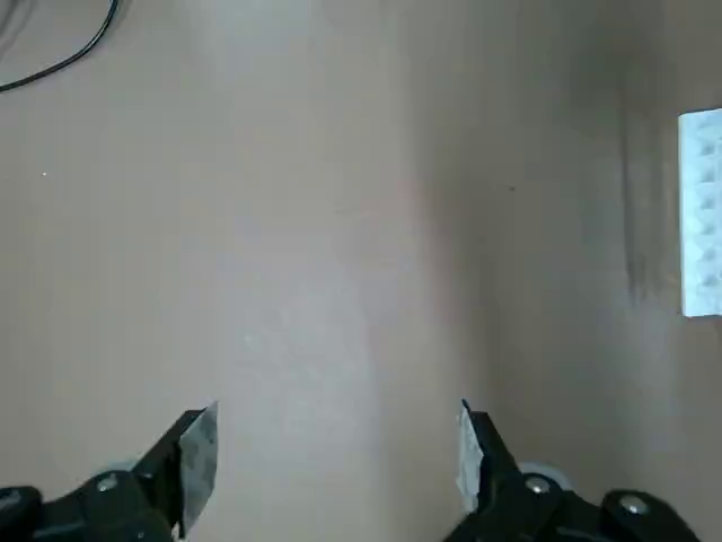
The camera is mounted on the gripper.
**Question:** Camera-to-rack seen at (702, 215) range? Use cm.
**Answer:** 47

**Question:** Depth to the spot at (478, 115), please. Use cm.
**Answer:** 47

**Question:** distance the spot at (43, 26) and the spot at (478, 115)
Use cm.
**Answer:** 50

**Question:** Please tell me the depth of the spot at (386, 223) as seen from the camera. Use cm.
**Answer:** 49

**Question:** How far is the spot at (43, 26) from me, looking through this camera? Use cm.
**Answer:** 49

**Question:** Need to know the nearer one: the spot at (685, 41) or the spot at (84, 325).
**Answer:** spot at (685, 41)

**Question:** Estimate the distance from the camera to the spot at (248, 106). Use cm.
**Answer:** 49

